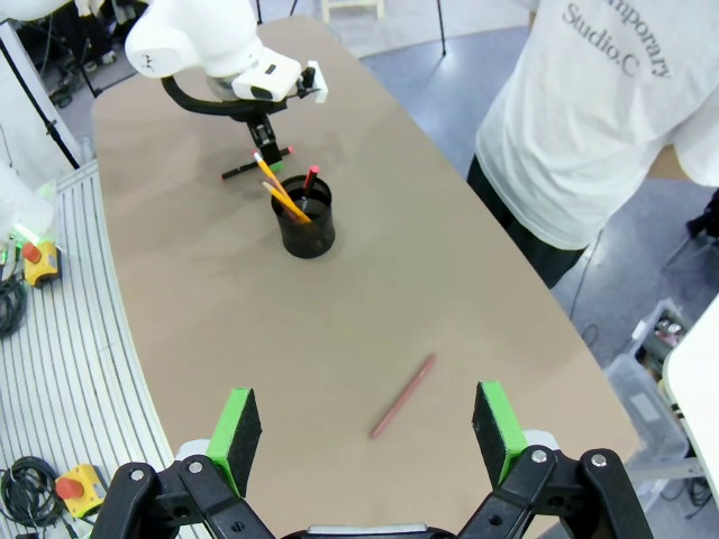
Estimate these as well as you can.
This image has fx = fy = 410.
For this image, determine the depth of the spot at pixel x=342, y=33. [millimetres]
Approx. 2405 mm.
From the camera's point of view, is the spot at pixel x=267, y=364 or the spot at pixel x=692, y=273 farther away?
The spot at pixel x=692, y=273.
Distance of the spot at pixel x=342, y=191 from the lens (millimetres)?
Approx. 662 mm.
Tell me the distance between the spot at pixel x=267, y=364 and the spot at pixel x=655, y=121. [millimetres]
Approx. 663 mm.
